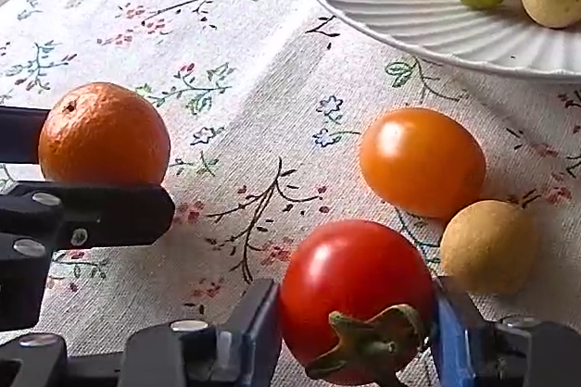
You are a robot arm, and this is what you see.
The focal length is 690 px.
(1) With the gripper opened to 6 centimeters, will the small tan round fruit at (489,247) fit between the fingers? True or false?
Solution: True
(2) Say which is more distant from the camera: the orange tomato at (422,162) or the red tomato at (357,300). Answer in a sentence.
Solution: Comparing the orange tomato at (422,162) with the red tomato at (357,300), the object at greater depth is the orange tomato.
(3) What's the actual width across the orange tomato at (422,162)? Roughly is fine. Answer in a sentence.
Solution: The breadth of the orange tomato at (422,162) is about 4 centimeters.
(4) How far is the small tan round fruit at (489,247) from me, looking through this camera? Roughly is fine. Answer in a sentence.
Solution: From the look of it, the small tan round fruit at (489,247) is 16 centimeters from the camera.
